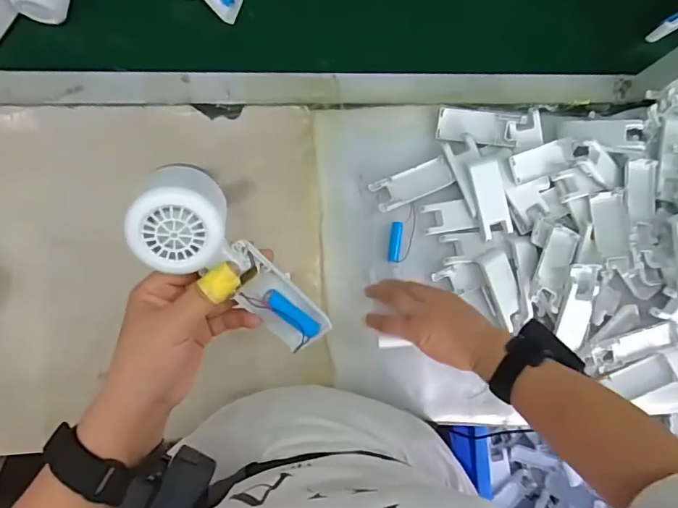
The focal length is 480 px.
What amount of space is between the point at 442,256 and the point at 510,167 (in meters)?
0.133

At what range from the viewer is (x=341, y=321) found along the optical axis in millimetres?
584

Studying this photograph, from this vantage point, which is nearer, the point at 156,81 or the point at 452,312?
the point at 452,312

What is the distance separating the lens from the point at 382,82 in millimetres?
620

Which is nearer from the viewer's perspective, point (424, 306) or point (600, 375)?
point (424, 306)

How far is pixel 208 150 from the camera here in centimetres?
59.6

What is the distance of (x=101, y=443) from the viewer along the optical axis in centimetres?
30.2

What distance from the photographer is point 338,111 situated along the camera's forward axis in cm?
60.3

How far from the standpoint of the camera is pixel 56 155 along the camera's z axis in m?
0.566

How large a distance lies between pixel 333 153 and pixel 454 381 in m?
0.315

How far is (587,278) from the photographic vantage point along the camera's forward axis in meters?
0.574

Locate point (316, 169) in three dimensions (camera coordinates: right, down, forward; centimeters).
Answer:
(-2.7, -10.5, 60.3)

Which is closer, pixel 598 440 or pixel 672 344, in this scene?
pixel 598 440

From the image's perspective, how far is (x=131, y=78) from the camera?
590mm

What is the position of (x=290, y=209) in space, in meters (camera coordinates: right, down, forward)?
(-0.061, -0.055, 0.602)

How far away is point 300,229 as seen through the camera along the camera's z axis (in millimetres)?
599

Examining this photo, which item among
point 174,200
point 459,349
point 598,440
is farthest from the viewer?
point 459,349

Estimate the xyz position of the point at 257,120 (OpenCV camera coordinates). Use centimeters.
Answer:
(-10.1, -16.6, 60.3)

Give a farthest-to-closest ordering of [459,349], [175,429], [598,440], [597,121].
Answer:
[597,121]
[175,429]
[459,349]
[598,440]

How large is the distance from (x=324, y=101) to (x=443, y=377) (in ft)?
1.215

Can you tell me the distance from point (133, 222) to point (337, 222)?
0.334m

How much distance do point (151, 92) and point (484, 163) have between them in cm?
41.2

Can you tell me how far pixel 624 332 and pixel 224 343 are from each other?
493mm
